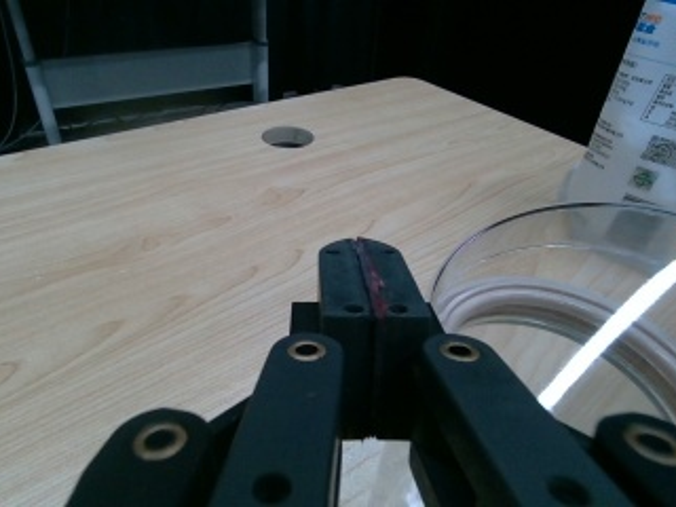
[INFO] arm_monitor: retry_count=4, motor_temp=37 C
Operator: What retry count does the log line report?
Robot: The log line reports a retry count of 4.
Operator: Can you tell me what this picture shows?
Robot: A black gripper is held over a light wood-grain table, with a clear round container and a white printed package on the right and a round hole in the tabletop further back.
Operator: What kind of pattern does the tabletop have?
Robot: The tabletop has a light wood-grain pattern.
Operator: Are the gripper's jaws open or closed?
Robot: The gripper's jaws are closed, or very nearly so.
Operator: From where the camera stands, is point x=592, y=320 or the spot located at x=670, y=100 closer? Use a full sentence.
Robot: Of point x=592, y=320 and the spot located at x=670, y=100, nearest the camera position is point x=592, y=320.
